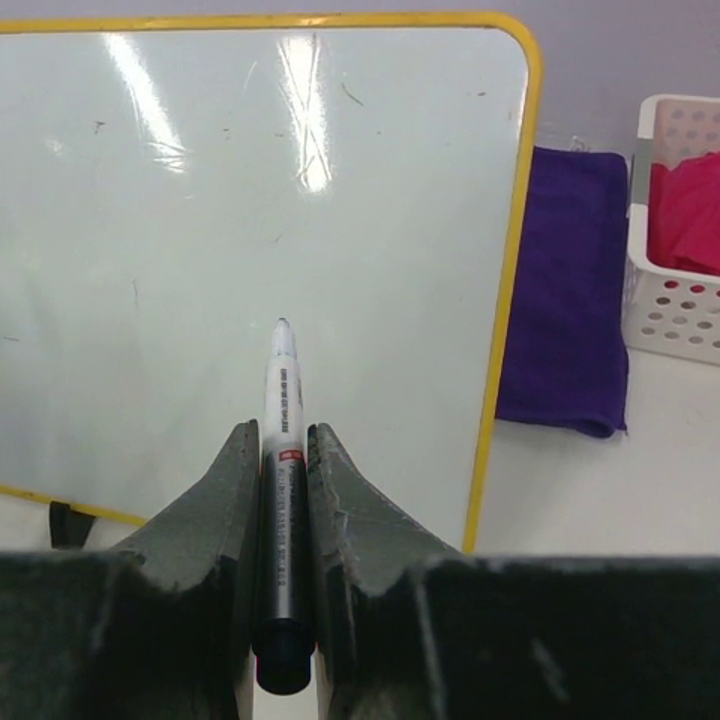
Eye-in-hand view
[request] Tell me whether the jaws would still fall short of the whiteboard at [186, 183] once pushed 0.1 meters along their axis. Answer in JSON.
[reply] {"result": true}
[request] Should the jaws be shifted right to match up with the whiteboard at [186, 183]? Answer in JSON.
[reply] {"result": false}
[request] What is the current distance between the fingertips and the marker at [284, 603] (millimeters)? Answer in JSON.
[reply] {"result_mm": 57}
